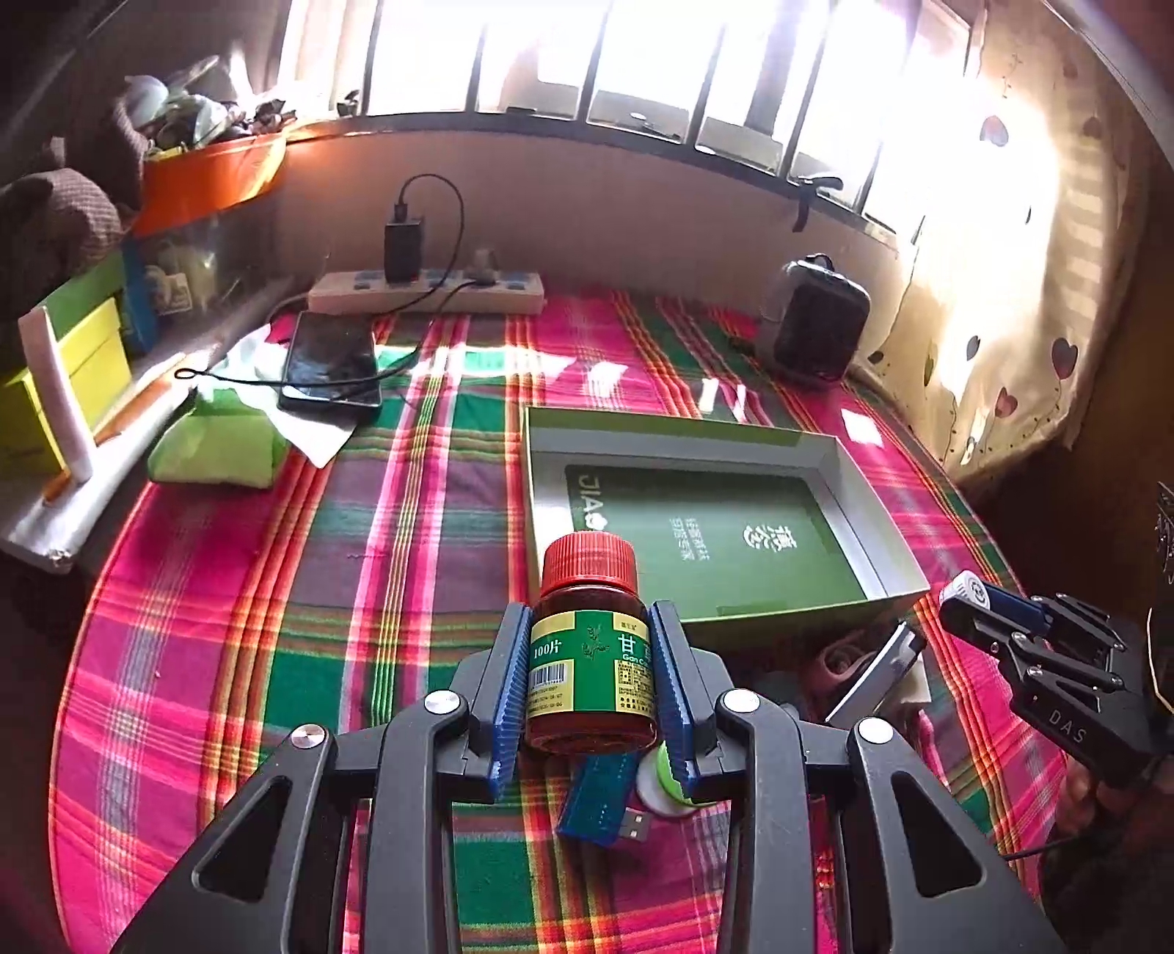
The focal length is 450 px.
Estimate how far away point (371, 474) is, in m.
0.251
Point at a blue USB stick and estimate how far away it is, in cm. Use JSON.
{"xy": [602, 797], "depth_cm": 14.2}
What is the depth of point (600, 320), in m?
0.472
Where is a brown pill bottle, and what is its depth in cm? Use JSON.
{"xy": [591, 665], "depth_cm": 9.0}
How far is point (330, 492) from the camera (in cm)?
23.6
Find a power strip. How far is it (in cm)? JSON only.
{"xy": [460, 299], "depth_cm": 42.1}
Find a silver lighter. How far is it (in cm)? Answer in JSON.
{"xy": [874, 679], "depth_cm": 18.7}
